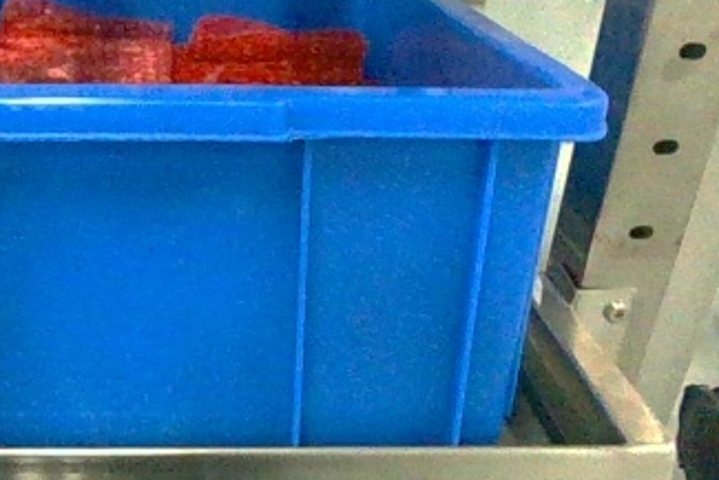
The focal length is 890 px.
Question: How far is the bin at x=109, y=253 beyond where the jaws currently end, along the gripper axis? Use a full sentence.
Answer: Along the tool axis, the bin at x=109, y=253 sits beyond the tool tip by 20.3cm.

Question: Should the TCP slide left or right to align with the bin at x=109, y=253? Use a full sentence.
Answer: Compared with the jaws, the bin at x=109, y=253 is off to the left.

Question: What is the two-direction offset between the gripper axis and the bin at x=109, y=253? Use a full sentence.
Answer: To line the gripper up with the bin at x=109, y=253 in its own frame, it should move 5.8cm left and 10.3cm down.

